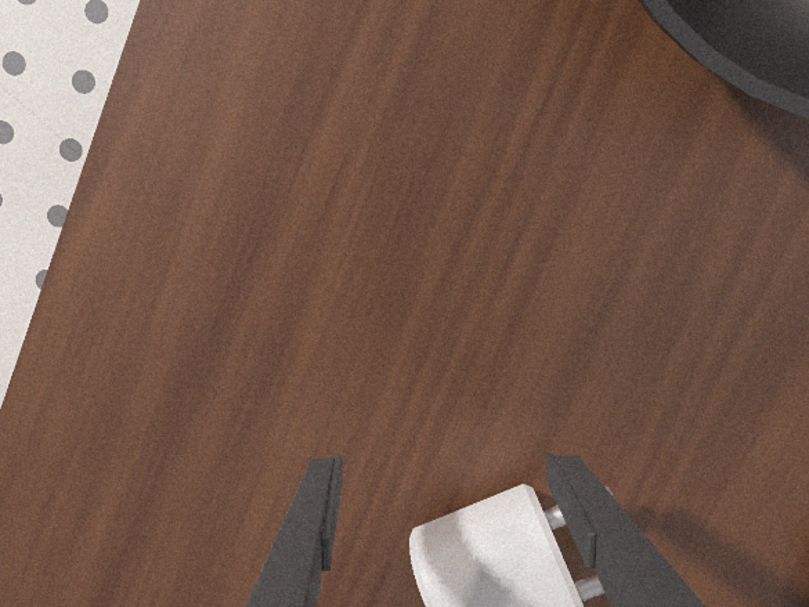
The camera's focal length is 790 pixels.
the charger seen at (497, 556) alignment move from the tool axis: 0.5 inches right, 0.9 inches down
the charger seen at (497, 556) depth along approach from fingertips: 0.2 inches
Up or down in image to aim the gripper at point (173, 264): Up
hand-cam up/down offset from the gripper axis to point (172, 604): 1.9 inches down
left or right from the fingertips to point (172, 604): Left
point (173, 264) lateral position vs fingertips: 2.3 inches left
